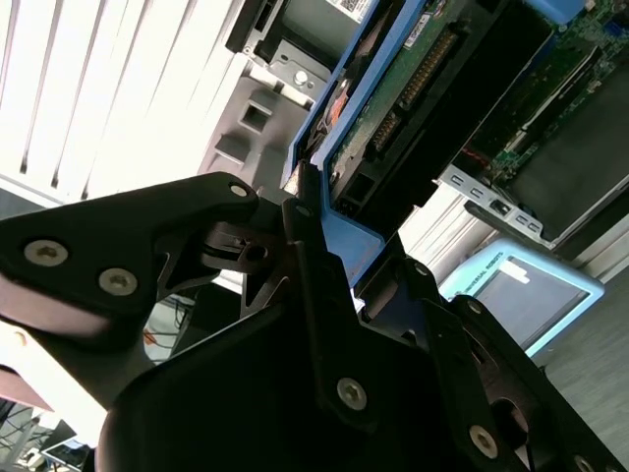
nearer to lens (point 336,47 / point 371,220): point 371,220
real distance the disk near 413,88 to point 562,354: 89.9 inches
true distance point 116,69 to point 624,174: 20.6 inches
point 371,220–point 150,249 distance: 3.0 inches
